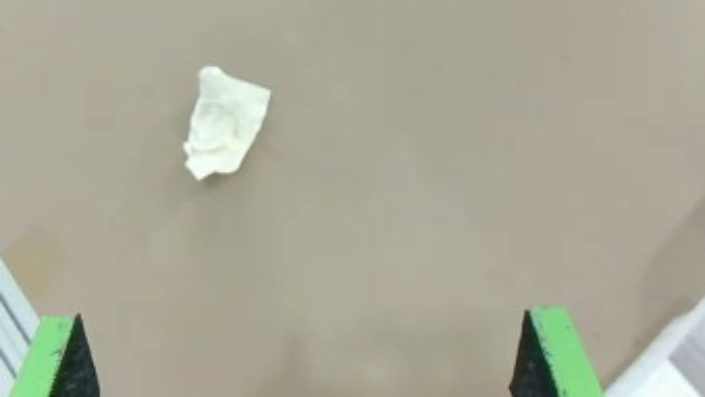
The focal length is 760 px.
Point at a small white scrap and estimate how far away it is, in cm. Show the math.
Location: (229, 104)
Edges: (215, 172), (236, 79)
Size in pixels = sqrt((236 - 215)^2 + (172 - 79)^2) = 95 px
Physical size: about 6.4 cm
Distance from the camera = focal length * physical size / size in pixels = 760 * 6.4 / 95 = 51.2 cm
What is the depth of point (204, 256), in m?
0.48
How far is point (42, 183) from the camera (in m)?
0.51
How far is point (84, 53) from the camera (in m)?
0.54
